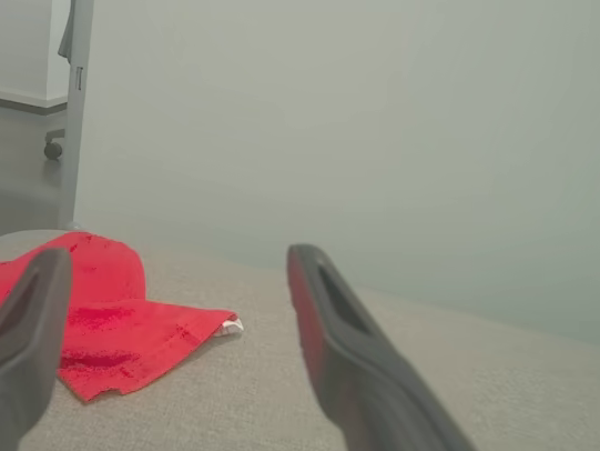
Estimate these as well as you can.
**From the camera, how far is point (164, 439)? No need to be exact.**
Approximately 30 cm

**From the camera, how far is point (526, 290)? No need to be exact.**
Approximately 88 cm

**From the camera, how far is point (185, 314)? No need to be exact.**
Approximately 38 cm

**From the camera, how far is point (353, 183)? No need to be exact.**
Approximately 83 cm

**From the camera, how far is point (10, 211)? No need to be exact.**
Approximately 152 cm

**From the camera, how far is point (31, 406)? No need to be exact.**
Approximately 7 cm

